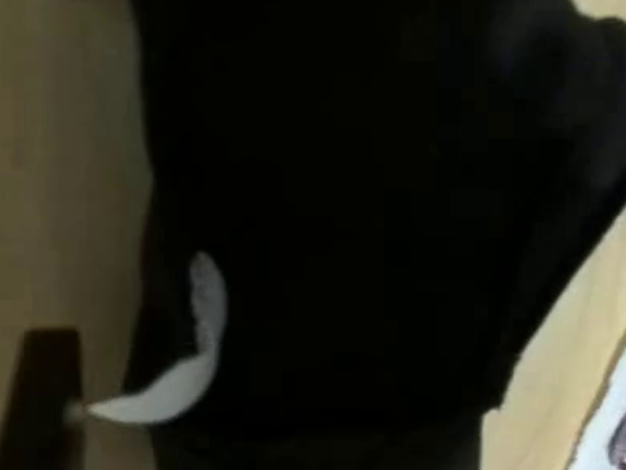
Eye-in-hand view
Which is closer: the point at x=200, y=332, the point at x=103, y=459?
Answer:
The point at x=200, y=332.
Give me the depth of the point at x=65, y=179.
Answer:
Approximately 22.0 cm.
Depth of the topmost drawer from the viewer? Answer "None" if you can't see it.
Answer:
None
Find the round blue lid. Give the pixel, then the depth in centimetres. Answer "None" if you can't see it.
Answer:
None
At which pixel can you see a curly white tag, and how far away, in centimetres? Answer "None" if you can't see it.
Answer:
x=185, y=369, 20.3 cm
